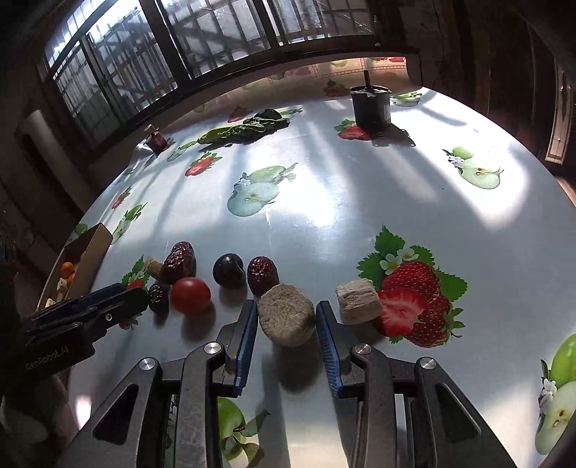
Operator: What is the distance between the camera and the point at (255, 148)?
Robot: 319 millimeters
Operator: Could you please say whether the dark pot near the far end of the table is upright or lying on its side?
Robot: Upright
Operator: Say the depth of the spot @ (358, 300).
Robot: 110 millimeters
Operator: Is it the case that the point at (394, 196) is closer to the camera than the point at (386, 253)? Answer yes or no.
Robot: no
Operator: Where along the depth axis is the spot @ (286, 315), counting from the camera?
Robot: 106 millimeters
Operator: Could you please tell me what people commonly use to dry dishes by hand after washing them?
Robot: A tea towel
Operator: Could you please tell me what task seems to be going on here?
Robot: The gripper seems to be picking up or placing a round, pale item among the small objects on the table.
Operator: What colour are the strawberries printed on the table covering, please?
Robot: The printed strawberries are red.
